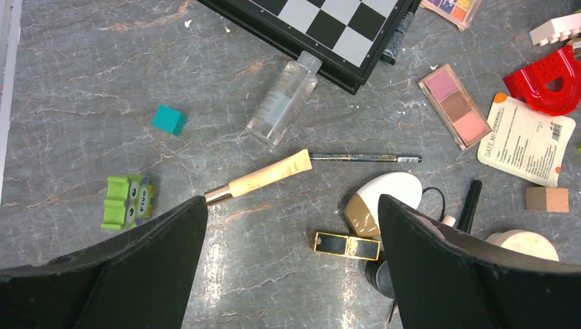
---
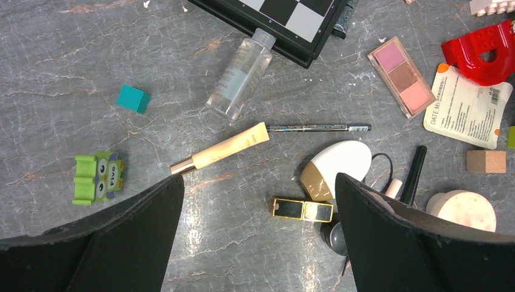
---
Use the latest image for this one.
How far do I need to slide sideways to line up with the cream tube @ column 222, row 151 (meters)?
Left by 0.044m
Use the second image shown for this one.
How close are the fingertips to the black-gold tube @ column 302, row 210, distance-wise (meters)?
0.189m
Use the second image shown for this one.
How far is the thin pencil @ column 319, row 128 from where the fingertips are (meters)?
0.209m
